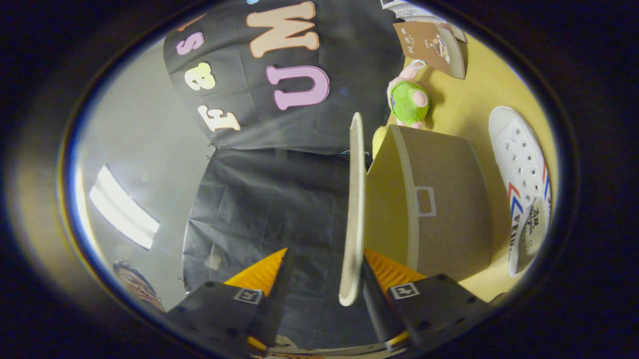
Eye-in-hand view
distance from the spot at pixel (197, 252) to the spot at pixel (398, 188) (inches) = 48
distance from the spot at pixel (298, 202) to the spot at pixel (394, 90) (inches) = 30
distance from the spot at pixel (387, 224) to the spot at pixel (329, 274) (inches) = 22
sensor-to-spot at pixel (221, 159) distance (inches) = 44
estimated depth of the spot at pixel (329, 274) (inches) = 28
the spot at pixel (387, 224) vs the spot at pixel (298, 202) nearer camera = spot at pixel (387, 224)
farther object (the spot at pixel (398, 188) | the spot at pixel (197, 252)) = spot at pixel (197, 252)
